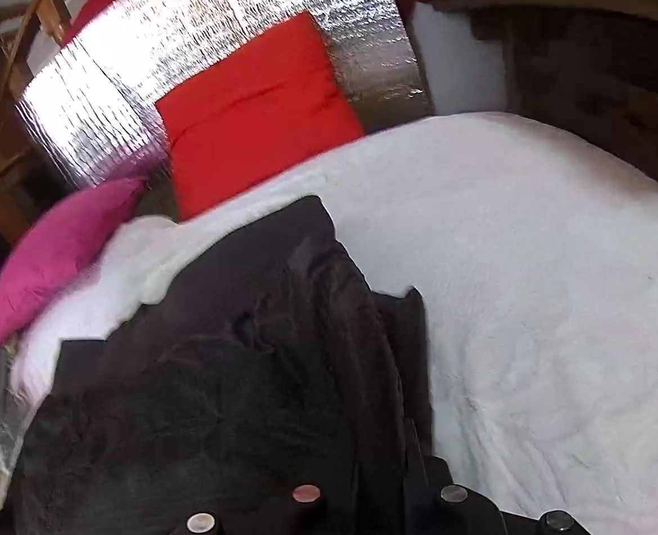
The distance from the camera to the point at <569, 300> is 17.9 cm.
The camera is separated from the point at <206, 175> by 61.3 cm.
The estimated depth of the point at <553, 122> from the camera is 64.1 cm.
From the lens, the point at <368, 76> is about 69.8 cm away.
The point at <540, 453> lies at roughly 12.6 cm from the camera.
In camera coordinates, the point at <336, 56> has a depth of 66.9 cm.
